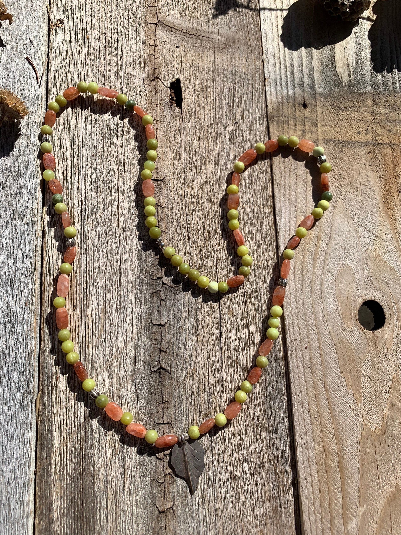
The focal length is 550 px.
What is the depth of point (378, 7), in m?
0.381
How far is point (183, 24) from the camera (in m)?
0.374
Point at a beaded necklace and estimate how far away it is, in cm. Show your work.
Position in the image: (181, 444)
Endpoints: (133, 101), (194, 489)
Apparent size = sqrt((194 - 133)^2 + (489 - 101)^2) = 393 px
True size ≈ 24.3 cm
Depth = focal length * true size / apparent size = 550 * 24.3 / 393 = 34.0 cm
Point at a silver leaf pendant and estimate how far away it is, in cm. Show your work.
Position in the image: (189, 462)
Endpoints: (185, 441), (193, 493)
Apparent size = sqrt((193 - 185)^2 + (493 - 441)^2) = 53 px
True size ≈ 3.0 cm
Depth = focal length * true size / apparent size = 550 * 3.0 / 53 = 31.1 cm
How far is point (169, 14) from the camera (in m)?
0.374
